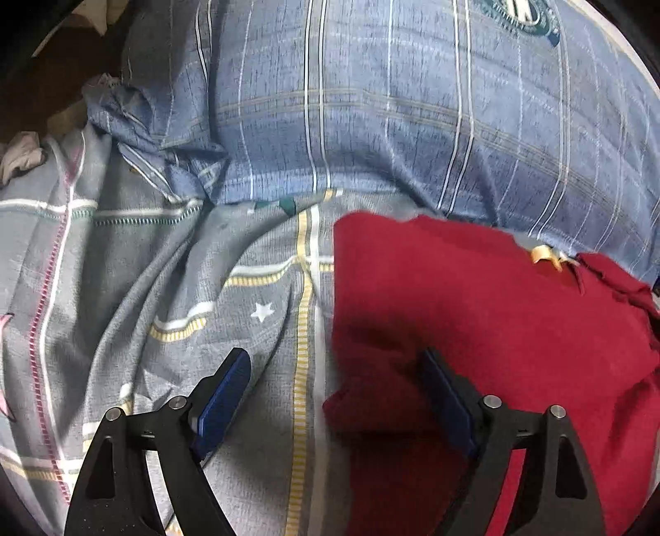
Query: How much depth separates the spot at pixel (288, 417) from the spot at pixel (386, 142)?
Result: 0.096m.
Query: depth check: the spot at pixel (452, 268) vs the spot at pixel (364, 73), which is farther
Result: The spot at pixel (364, 73).
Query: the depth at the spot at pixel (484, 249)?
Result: 0.184m.
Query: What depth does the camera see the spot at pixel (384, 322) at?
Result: 0.128m.
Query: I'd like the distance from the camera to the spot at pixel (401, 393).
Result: 0.104m.
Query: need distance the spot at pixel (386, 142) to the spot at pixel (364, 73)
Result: 0.073m.
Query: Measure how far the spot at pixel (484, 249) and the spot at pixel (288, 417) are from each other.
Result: 0.189m.
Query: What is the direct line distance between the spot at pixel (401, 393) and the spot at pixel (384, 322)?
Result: 0.038m.
